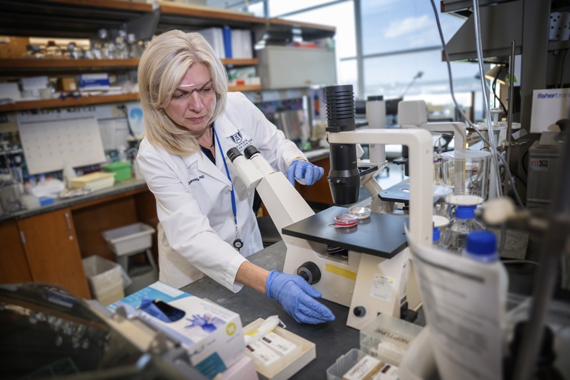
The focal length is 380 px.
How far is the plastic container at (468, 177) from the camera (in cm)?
94.4
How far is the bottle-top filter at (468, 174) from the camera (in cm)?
94.4
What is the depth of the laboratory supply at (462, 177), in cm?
94.4
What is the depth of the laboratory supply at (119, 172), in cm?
290.8
